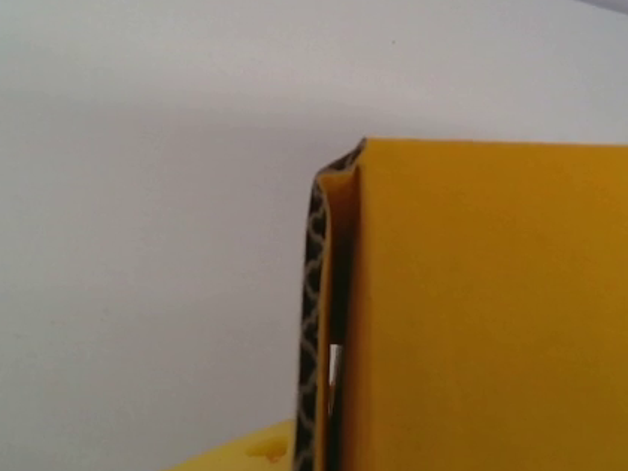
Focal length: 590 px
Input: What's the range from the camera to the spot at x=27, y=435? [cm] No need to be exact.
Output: 18 cm.
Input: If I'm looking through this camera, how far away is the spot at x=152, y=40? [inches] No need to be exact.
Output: 12 in.
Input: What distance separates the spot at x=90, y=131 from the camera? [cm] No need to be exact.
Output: 25 cm.
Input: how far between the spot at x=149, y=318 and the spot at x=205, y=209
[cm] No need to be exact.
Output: 5 cm.
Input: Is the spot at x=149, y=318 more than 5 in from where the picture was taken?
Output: Yep.
